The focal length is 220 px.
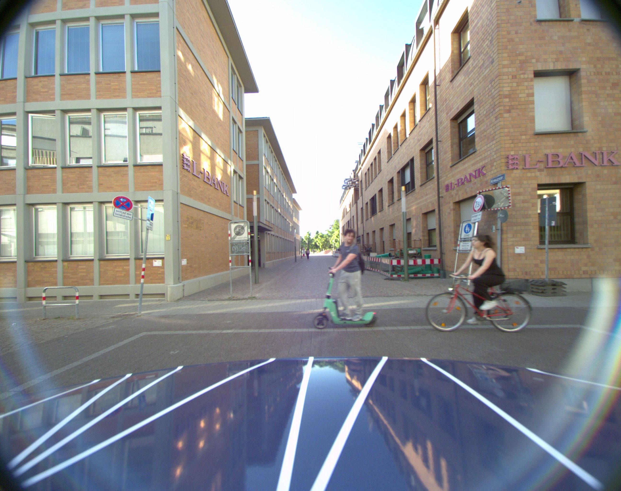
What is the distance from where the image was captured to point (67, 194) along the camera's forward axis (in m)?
7.49

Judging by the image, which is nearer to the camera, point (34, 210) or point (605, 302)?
point (605, 302)

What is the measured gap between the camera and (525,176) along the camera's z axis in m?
7.12

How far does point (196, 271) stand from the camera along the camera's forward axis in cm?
896

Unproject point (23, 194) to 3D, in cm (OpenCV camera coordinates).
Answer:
(-989, -183, 749)

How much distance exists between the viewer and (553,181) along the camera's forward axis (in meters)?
7.08

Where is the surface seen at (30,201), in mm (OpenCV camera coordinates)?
(-9645, -1581, 7473)

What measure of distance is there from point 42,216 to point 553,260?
17425 millimetres

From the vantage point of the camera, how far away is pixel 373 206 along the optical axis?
24.7 m

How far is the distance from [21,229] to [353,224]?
117ft

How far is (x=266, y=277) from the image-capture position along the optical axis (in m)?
13.9

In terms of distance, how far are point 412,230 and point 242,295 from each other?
11.3 metres

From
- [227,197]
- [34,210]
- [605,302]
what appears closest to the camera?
[605,302]

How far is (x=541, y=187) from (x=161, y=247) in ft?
41.8

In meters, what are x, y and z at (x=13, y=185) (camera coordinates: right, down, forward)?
(-10.21, -2.13, 7.46)

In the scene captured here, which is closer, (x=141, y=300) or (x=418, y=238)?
(x=141, y=300)

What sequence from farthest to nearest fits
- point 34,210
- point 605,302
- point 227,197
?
point 227,197 → point 34,210 → point 605,302

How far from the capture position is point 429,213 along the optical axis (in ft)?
40.1

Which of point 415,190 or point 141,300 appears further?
point 415,190

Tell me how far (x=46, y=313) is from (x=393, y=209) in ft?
62.3

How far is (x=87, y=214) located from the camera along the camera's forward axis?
7.62 metres

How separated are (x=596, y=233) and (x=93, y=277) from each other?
16709mm

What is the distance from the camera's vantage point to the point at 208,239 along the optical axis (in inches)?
396
